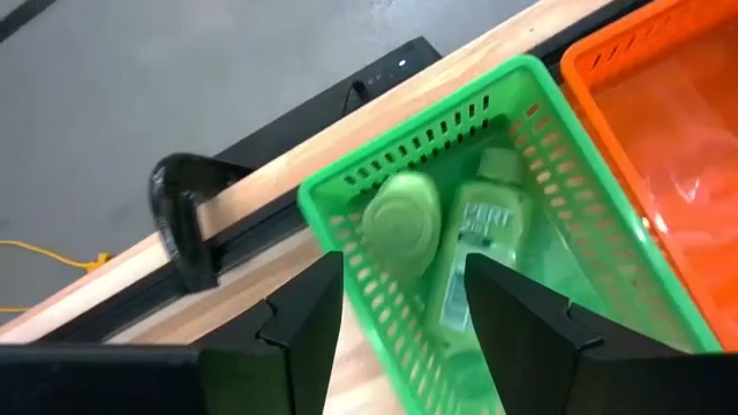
Is the tool tip left of the green bottle at (490, 208)?
Answer: yes
Tell me the distance from the viewpoint to the green bottle at (490, 208). Roughly is fine.
Answer: 0.18 m
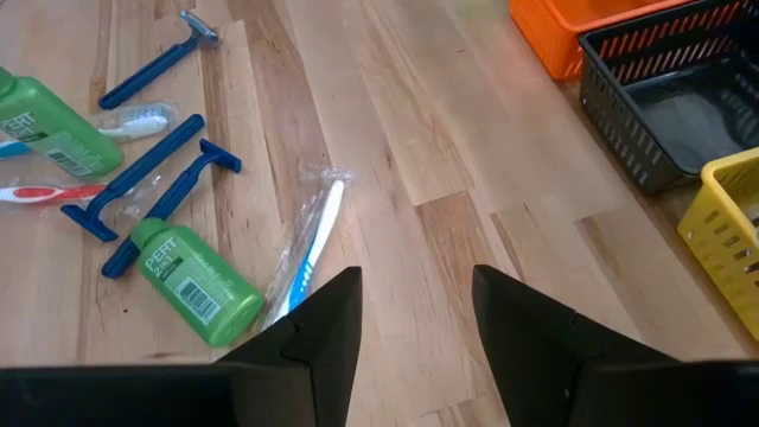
Is the tool tip left of the green bottle at (217, 303)?
Answer: no
Tell me the distance from the viewpoint to the toothbrush at (19, 195). Roughly is fine.
Answer: 0.28 m
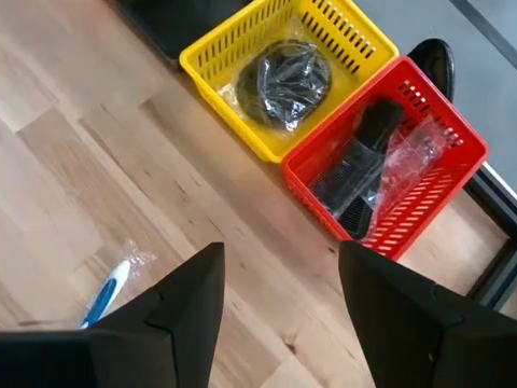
Is the tool tip left of the toothbrush at (110, 290)?
Answer: no
Tell me the distance from the viewpoint to the toothbrush at (110, 290). Roughly is fine.
Answer: 0.27 m
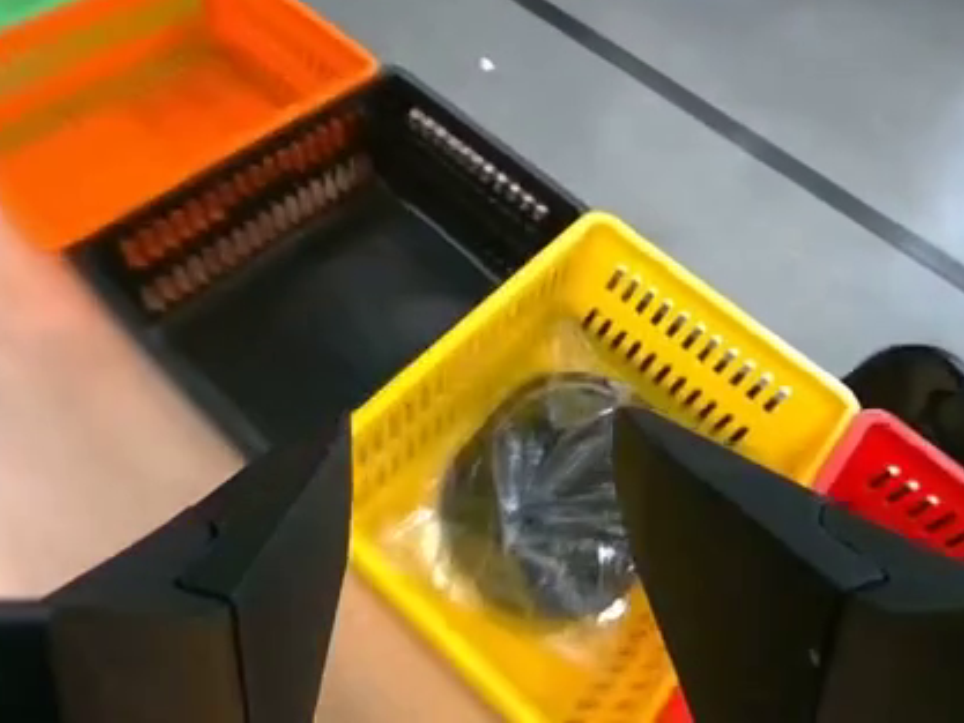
Is the tool tip left of the yellow bin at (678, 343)?
Answer: yes
Tell me the distance from the viewpoint to the yellow bin. Roughly is fine.
Answer: 0.28 m
